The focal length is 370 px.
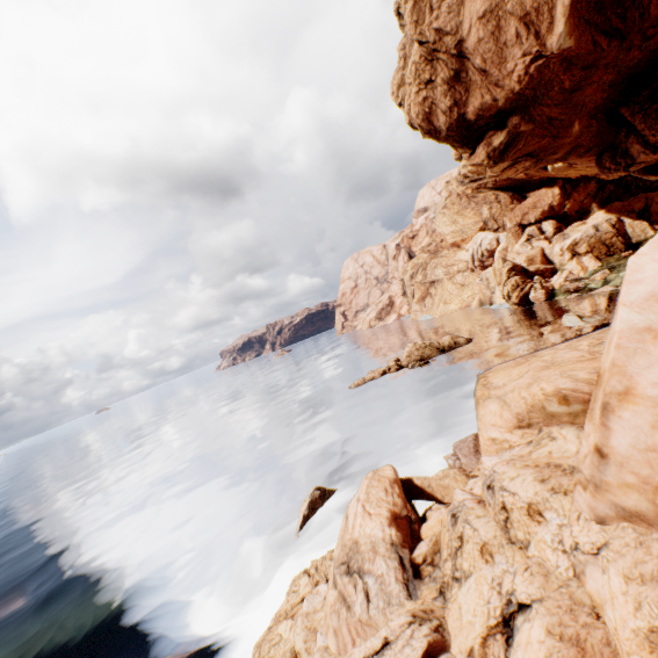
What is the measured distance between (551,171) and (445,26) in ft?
102

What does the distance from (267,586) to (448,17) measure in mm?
39169

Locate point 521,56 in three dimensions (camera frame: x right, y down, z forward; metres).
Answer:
(13.08, -18.51, 25.20)

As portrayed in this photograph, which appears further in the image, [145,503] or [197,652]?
[145,503]

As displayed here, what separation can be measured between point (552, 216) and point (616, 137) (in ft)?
110

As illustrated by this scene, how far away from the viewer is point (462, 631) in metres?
6.55

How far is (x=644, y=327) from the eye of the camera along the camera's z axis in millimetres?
4444

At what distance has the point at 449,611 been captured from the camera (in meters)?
7.09

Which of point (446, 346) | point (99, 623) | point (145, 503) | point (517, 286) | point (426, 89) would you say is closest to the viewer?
point (99, 623)

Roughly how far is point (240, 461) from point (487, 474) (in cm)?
3399

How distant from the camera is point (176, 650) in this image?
15.8m

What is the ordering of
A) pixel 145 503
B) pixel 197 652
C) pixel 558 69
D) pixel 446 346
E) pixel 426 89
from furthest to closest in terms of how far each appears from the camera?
pixel 446 346 > pixel 145 503 > pixel 426 89 > pixel 558 69 > pixel 197 652

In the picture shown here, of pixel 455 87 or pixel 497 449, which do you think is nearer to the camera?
pixel 497 449

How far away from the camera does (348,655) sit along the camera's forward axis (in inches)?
268

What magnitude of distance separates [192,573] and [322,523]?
26.2ft

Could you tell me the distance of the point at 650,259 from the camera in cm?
446

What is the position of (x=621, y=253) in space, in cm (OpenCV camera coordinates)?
(4104, -1054, 5206)

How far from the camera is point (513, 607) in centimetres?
605

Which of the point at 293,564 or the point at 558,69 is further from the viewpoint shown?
the point at 558,69

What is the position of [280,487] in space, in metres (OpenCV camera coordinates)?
(-3.64, 11.89, 27.73)

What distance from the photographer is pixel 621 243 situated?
5234cm

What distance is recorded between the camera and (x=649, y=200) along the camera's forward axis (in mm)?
53394

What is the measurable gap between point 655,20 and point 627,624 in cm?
3347
